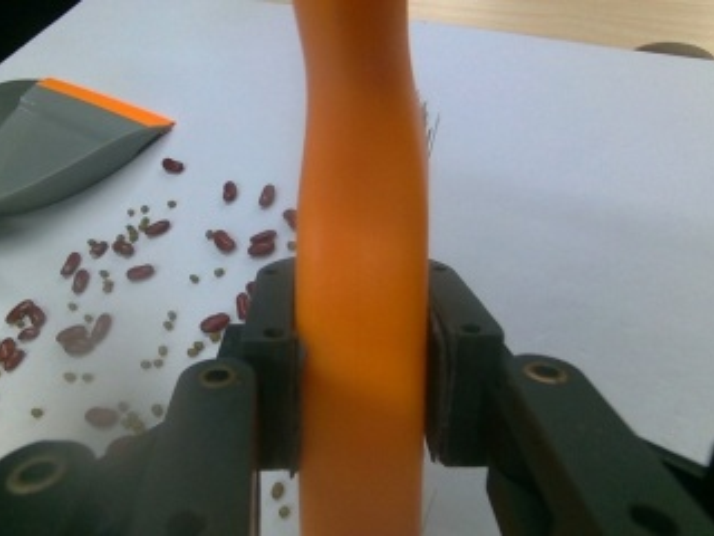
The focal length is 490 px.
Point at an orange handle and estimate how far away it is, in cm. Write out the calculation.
Pixel: (362, 195)
Edges: (297, 268), (424, 267)
Size in pixels = √((424 - 297)² + (268 - 267)²) = 127 px
Real size ≈ 2.2 cm
Depth = focal length × real size / size in pixels = 490 × 2.2 / 127 = 8.5 cm
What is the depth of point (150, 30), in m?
0.446
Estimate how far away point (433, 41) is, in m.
0.331
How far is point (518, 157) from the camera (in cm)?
25.5
